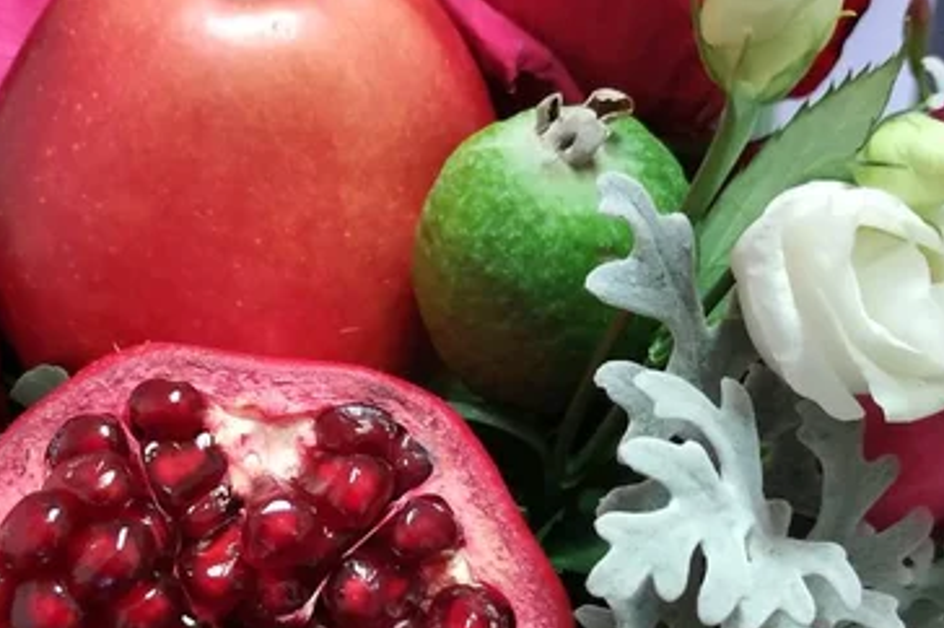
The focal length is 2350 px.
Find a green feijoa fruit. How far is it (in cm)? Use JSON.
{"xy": [532, 245], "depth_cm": 30.9}
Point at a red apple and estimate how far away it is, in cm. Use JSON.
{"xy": [224, 141], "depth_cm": 32.8}
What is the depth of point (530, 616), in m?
0.31
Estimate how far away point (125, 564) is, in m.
0.30
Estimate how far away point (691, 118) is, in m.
0.36
